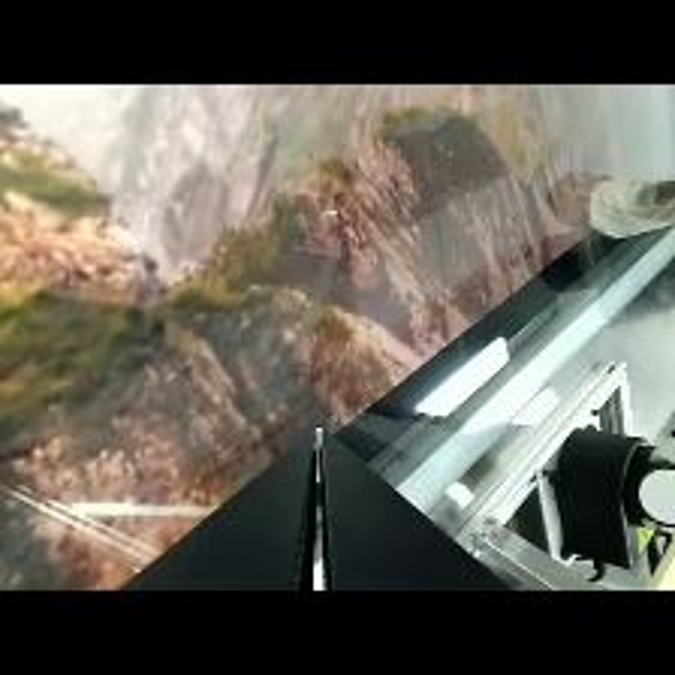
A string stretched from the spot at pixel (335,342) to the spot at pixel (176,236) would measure 6.1 inches.
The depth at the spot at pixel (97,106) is 14.7 inches.
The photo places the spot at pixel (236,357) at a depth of 18.1 inches.
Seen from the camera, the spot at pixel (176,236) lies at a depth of 16.4 inches.
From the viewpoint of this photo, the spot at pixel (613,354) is 35.8 inches away.
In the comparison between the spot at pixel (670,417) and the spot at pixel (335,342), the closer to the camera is the spot at pixel (335,342).
